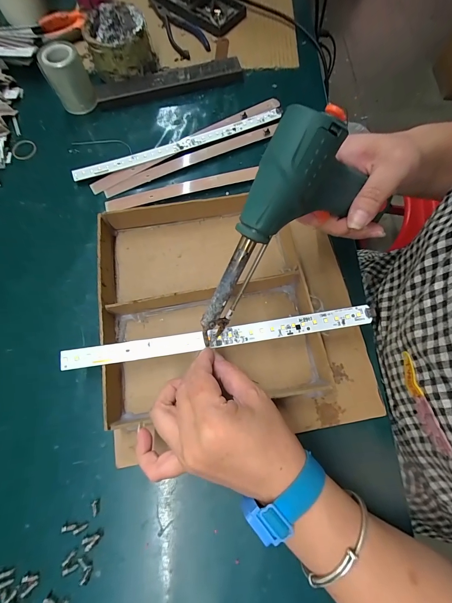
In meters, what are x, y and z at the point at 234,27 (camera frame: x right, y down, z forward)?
(0.014, -0.440, 0.463)

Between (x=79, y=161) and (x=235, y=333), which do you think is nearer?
(x=235, y=333)

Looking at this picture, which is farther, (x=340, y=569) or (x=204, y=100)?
(x=204, y=100)

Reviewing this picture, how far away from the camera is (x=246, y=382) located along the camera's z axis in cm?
23.4

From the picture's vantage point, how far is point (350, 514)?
201mm

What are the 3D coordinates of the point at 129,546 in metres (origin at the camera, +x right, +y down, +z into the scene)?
(-0.083, 0.212, 0.249)

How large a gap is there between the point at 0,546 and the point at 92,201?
35.9 cm

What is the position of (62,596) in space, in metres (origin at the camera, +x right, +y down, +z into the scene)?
(-0.134, 0.241, 0.236)

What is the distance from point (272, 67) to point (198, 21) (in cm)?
15.9

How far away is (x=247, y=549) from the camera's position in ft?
0.804

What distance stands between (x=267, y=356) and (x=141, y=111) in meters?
0.393

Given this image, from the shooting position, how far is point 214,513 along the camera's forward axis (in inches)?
10.01

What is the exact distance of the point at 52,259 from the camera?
34.3 centimetres

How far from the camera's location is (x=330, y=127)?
0.569 ft

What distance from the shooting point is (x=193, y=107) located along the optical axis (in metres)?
0.422

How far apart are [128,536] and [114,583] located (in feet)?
0.111

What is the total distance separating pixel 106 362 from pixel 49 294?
126 mm

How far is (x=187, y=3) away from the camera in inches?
18.15

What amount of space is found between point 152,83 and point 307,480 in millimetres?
510

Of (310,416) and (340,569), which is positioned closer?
(340,569)

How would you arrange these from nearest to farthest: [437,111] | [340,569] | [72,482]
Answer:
[340,569]
[72,482]
[437,111]

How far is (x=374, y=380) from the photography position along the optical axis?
11.24 inches

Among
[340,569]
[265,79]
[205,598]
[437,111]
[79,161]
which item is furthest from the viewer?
[437,111]
